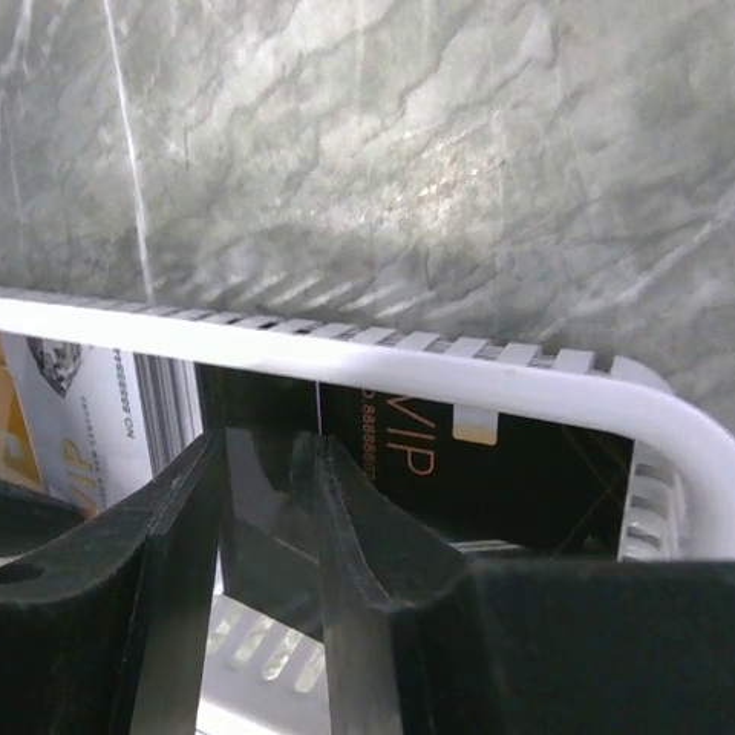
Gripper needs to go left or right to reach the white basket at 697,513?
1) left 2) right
2
